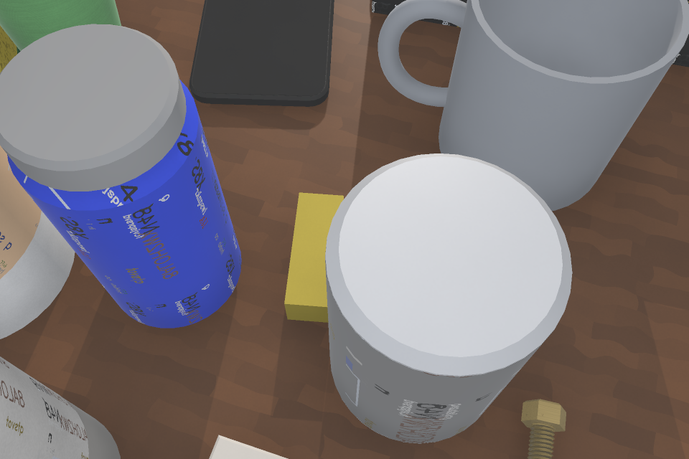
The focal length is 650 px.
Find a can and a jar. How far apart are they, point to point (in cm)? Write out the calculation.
Can: at (439, 292), depth ≈ 18.6 cm
Jar: at (122, 169), depth ≈ 18.9 cm
Offset in the image plane ≈ 9.8 cm
Depth offset = 18.9 - 18.6 = 0.3 cm
Distance = √(offset in the image plane² + depth offset²) = √(9.8² + 0.3²) = 9.8 cm
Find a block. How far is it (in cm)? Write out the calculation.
Position in the image: (310, 257)
Edge pixels: (305, 320), (321, 194)
Span in pixels = √((321 - 305)² + (320 - 194)²) = 127 px
Real span ≈ 5.9 cm
Depth = focal length × real span / span in pixels = 650 × 5.9 / 127 = 30.2 cm
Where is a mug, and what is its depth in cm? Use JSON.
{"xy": [533, 100], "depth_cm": 25.6}
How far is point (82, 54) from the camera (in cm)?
20.0
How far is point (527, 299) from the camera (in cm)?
18.5
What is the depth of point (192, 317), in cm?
28.5
